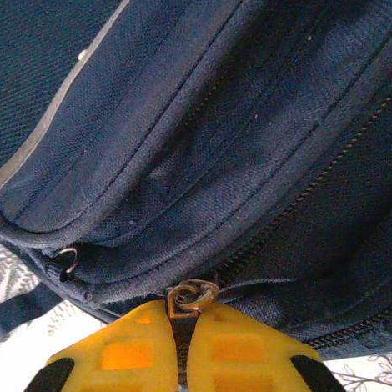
[INFO] camera range to the spot at pixel (x=176, y=304) (mm): 82
[INFO] the spot at pixel (x=122, y=19) z-depth (mm): 99
[INFO] the spot at pixel (x=176, y=304) to the spot at pixel (x=122, y=19) dist (mm): 85
